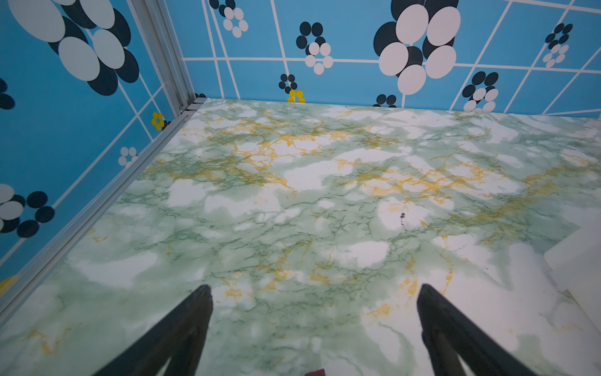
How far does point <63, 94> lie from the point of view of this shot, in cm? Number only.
24.6
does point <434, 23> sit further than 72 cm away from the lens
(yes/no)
no
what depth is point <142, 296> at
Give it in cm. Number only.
17.1
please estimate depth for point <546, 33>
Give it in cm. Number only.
37.2
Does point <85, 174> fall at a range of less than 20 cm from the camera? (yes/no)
no
